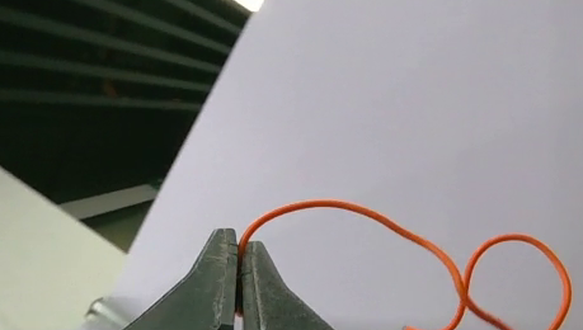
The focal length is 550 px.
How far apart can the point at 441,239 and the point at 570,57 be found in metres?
0.265

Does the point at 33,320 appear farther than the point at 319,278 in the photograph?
Yes

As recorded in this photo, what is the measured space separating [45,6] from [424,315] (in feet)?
6.454

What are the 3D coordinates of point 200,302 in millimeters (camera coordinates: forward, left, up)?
(92, 16, -23)

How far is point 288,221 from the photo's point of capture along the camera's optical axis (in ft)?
2.501

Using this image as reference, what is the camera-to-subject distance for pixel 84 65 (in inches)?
98.29

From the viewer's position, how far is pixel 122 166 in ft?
11.104

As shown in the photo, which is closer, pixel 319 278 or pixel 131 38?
pixel 319 278

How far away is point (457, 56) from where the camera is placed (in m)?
0.703

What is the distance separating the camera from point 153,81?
3.145 metres

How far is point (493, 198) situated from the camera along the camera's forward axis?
705 millimetres

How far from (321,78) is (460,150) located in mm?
200

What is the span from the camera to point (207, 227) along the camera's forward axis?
31.05 inches

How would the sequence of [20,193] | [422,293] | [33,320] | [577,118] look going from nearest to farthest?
[577,118]
[422,293]
[33,320]
[20,193]

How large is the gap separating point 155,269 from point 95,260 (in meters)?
0.745

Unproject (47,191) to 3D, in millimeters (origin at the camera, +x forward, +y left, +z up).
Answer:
(2727, 1261, -134)

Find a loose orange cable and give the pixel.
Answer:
[324,203]

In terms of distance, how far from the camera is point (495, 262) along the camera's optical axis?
70.9 cm
